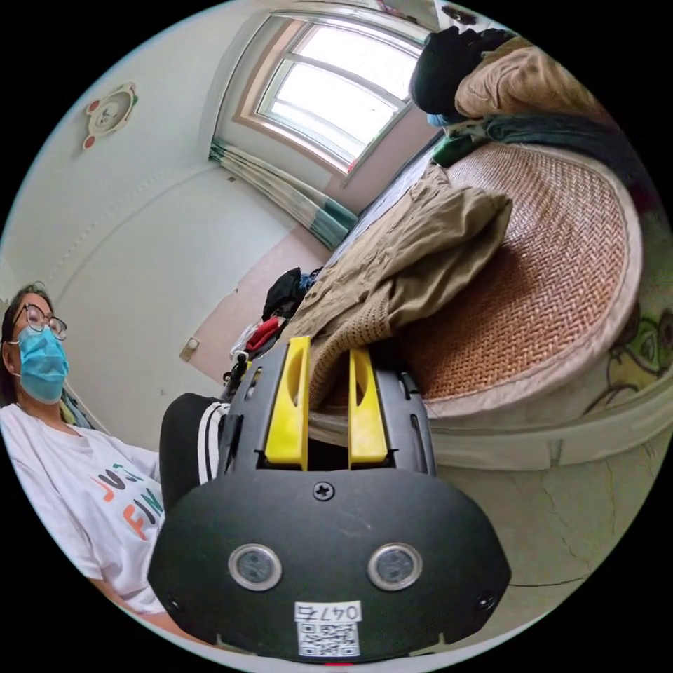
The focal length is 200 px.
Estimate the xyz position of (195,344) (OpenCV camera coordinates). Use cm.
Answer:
(-150.7, 1.3, 176.1)

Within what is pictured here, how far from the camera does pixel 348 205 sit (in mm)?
2399

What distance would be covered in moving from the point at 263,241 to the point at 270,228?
0.271 m

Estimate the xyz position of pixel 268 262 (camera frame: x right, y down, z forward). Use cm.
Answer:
(-90.8, -104.1, 233.6)

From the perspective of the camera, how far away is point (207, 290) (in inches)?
75.66

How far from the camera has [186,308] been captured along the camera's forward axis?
1.774 m

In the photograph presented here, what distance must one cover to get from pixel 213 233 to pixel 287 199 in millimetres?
1158

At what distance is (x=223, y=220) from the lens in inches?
84.12

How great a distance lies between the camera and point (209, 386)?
175.9 centimetres

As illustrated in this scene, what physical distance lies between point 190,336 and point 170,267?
0.922m

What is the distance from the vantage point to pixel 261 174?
2.177 metres

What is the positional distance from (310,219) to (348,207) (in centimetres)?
55.8

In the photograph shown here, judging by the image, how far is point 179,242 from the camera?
179.8 centimetres

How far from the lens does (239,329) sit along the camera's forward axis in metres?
2.010

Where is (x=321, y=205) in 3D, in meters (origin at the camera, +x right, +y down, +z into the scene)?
(-0.247, -1.913, 2.349)

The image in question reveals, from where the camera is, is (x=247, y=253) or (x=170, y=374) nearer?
(x=170, y=374)

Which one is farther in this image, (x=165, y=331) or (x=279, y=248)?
(x=279, y=248)

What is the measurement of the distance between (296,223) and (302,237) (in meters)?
0.276

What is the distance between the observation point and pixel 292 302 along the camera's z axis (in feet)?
4.100

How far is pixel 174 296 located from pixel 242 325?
90.1 cm
